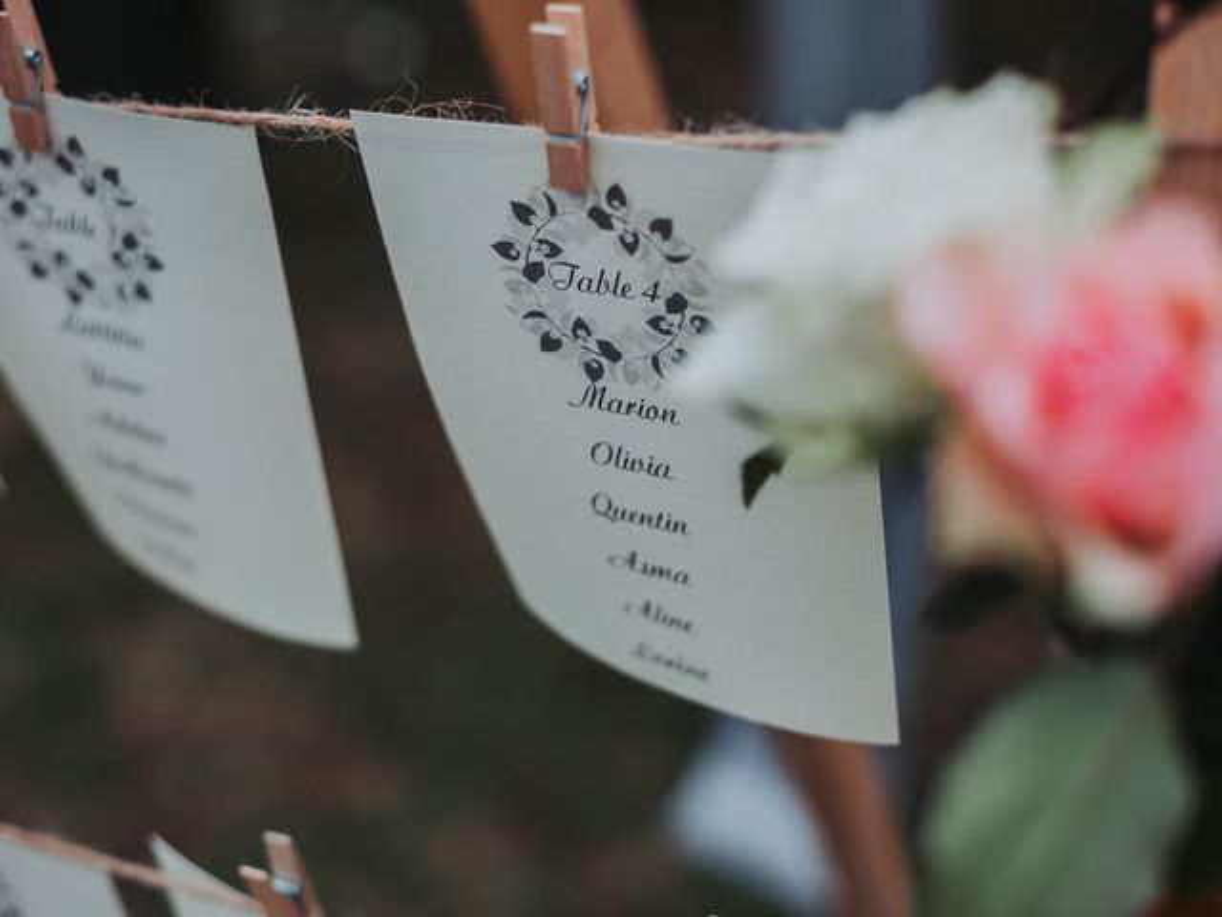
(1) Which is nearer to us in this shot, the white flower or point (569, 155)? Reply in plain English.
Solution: That would be the white flower.
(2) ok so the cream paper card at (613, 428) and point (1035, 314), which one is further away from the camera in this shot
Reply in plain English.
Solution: The cream paper card at (613, 428) is further away.
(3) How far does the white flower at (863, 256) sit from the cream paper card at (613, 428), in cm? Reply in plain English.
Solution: Somewhere around 15.2 cm.
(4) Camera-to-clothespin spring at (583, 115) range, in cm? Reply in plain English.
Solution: Maybe 42.8 cm.
